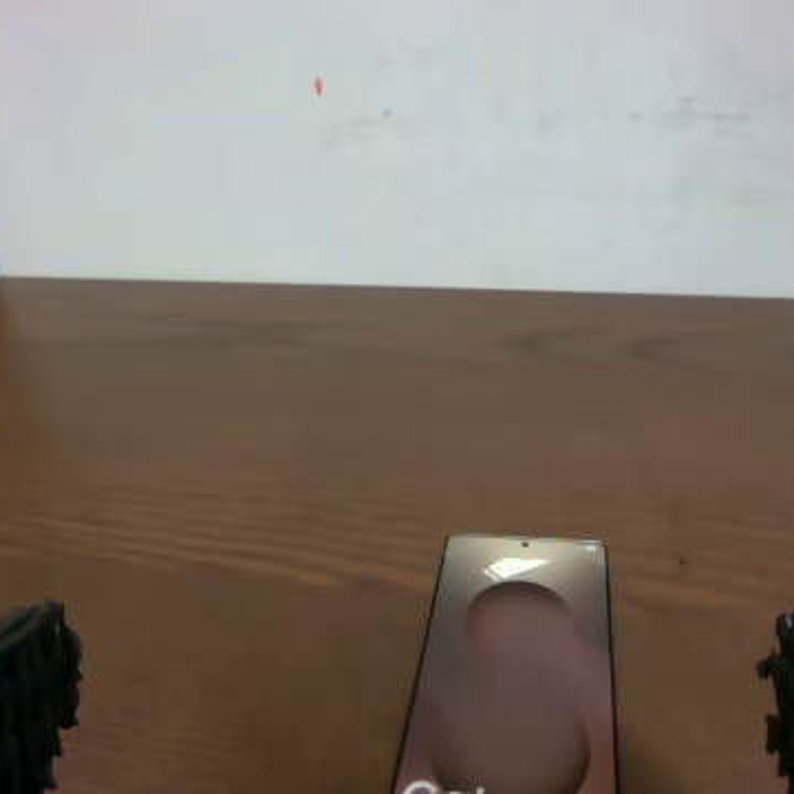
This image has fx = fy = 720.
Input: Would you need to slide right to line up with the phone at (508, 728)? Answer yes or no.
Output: Yes
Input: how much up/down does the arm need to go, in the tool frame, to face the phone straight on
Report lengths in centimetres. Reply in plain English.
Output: The phone is 15.1 centimetres down.
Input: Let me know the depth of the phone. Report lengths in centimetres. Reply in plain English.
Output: Around 26.1 centimetres.
